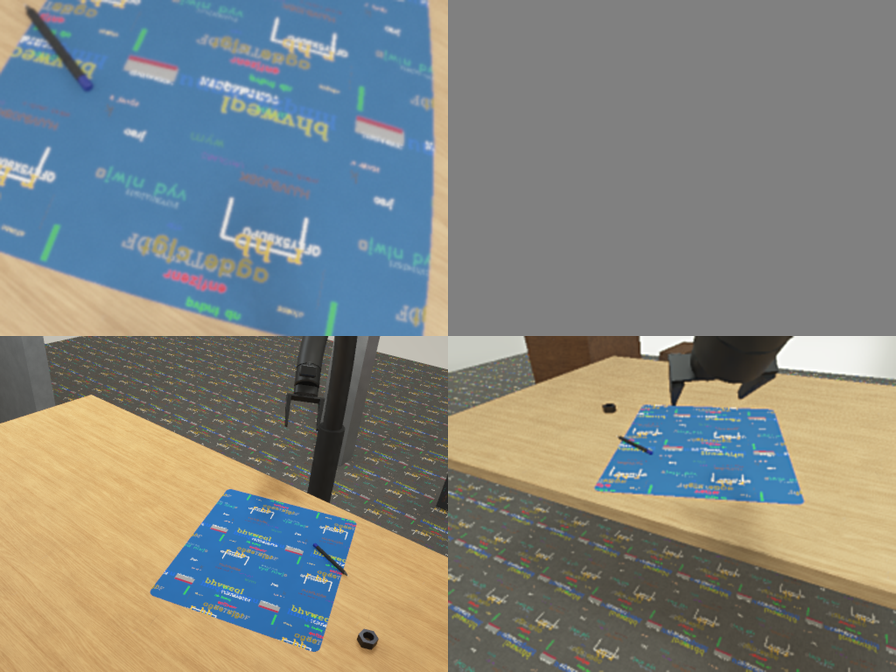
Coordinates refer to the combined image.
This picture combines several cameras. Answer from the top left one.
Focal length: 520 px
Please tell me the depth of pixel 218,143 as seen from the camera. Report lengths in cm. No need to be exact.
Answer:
Approximately 38 cm.
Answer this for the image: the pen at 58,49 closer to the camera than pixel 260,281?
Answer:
no
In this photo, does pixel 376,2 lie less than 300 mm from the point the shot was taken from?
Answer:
no
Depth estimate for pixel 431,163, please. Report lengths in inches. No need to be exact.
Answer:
It's about 16 in away.
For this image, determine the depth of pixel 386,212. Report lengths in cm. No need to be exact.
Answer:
I'd estimate 37 cm.
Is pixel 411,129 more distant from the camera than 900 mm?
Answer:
no
